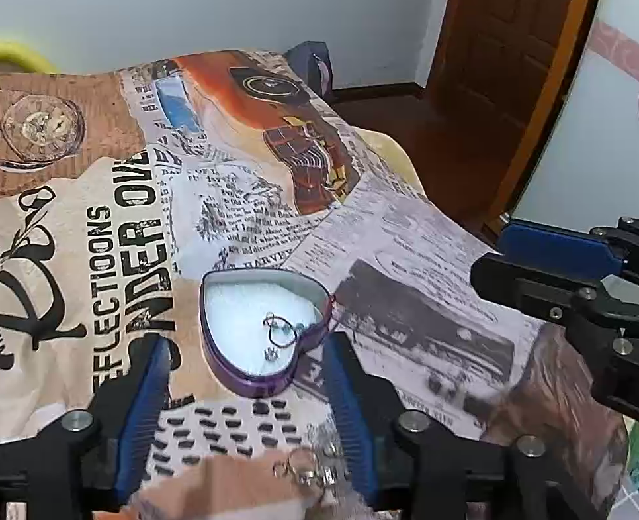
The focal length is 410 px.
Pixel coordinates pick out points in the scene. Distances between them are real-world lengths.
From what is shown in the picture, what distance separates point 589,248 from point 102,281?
331mm

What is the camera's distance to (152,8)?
108.9cm

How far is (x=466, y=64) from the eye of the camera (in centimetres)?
182.1

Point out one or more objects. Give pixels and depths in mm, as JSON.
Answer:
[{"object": "purple heart-shaped tin", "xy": [264, 328], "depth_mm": 288}, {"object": "newspaper-print blanket", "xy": [49, 224], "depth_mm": 298}]

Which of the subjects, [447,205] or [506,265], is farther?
[447,205]

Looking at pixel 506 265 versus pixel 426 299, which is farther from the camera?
pixel 426 299

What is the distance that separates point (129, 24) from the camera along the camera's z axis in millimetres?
1081

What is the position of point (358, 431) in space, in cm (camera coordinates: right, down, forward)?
(1.0, 3.7, 8.3)

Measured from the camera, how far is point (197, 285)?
0.315 metres

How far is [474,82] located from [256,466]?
2068 millimetres

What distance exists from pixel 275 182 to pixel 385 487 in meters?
0.402

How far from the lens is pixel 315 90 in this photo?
1.420 meters

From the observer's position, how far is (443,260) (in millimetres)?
394

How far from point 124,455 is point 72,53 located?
4.615ft

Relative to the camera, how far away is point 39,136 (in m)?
0.442

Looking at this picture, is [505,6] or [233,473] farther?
[505,6]

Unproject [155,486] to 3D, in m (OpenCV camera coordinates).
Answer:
(-0.086, 0.130, 0.190)

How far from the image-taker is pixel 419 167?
1.688 metres
